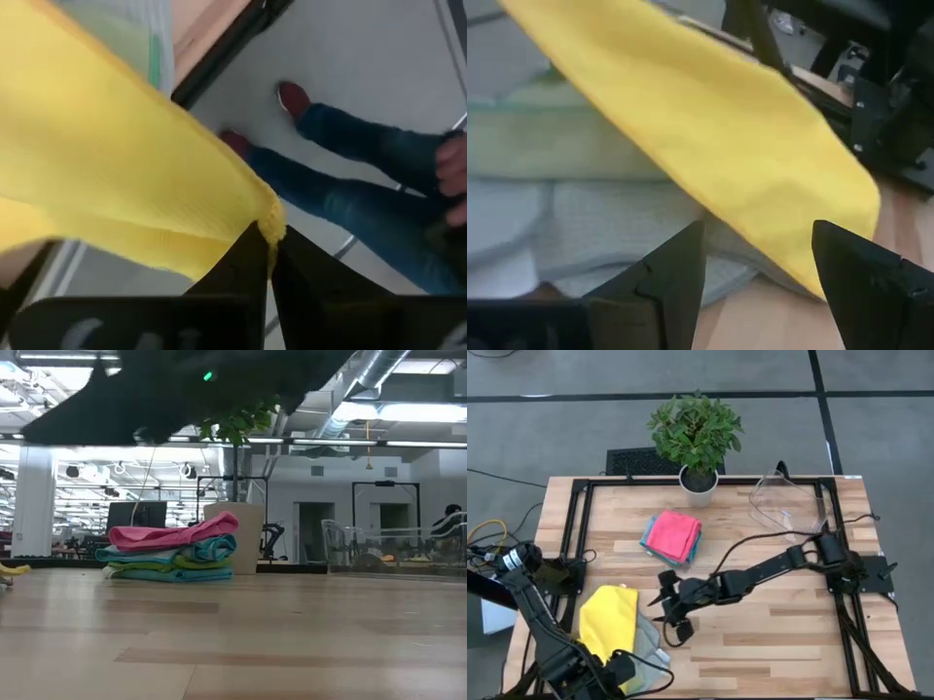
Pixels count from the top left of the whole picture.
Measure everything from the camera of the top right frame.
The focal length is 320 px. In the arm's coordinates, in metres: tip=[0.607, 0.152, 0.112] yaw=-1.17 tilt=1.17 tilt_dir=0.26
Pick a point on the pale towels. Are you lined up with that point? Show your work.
Pale towels: pixel (563, 194)
Going straight down, the gripper lands at: (689, 331)
Error right in the image ≈ -0.091 m
Error up in the image ≈ 0.070 m
Image right, in the arm's axes = (cos(yaw), sin(yaw)) = (cos(-1.17), sin(-1.17)) = (0.390, -0.921)
Image up, in the arm's axes = (-sin(yaw), cos(yaw)) = (0.921, 0.390)
Move = error right · image right + error up · image up = -0.091 · (0.390, -0.921) + 0.070 · (0.921, 0.390) = (0.029, 0.111) m
Target = tip + move = (0.607, 0.152) + (0.029, 0.111) = (0.636, 0.263) m
Length of the move = √(0.029² + 0.111²) = 0.115 m
Lined up (within 0.02 m)? 0.115 ≥ 0.02, so no
